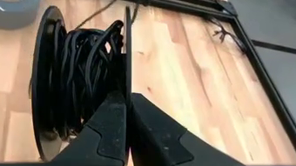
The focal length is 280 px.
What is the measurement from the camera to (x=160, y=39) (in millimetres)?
686

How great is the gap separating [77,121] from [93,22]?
53.7cm

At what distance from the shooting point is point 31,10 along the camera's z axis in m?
0.510

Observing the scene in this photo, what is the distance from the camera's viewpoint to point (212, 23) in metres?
0.822

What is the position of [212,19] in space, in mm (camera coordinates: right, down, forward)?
(181, -183, 829)

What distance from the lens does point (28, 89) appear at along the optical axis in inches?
18.08

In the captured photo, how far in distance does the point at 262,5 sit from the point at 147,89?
2.724 metres

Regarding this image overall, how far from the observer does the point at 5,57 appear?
1.551ft

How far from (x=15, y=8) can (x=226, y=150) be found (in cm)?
48.2

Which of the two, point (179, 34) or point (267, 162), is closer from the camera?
point (267, 162)

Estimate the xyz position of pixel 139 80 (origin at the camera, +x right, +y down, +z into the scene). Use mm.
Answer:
(-19, -6, 584)

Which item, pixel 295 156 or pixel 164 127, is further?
pixel 295 156

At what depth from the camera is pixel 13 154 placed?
1.292 ft

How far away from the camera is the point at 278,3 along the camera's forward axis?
122.18 inches

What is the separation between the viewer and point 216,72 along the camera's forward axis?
703 millimetres

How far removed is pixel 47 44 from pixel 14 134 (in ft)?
1.145

